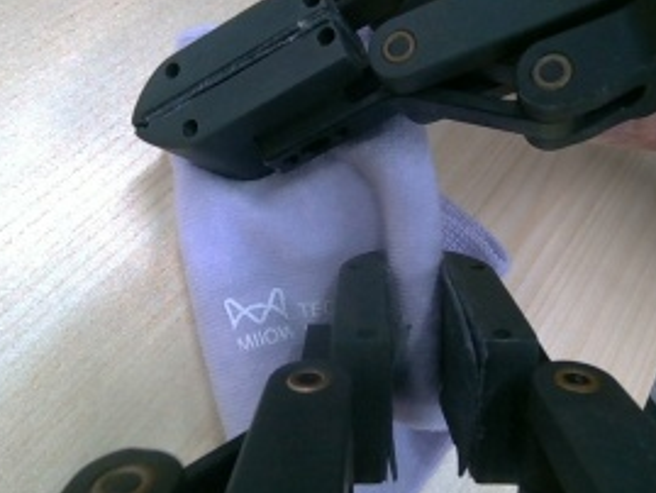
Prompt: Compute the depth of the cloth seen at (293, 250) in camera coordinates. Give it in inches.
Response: 3.7 inches.

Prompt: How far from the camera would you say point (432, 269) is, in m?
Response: 0.091 meters.

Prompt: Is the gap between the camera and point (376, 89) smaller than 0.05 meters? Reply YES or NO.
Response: NO.

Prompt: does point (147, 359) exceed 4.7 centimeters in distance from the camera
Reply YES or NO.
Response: YES.

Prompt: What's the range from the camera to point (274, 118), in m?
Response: 0.090 meters.

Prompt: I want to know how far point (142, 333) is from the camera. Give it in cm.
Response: 10.7 centimeters.

